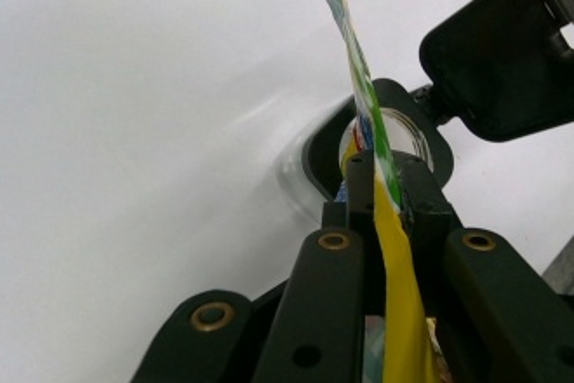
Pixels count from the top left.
**Question:** Set the gripper width for the black hinged lid at (510,61): how wide is it? (Unit: cm)
**Answer:** 8.0 cm

**Question:** How far back from the lens is the black hinged lid at (510,61)? (Unit: cm)
**Answer:** 17.5 cm

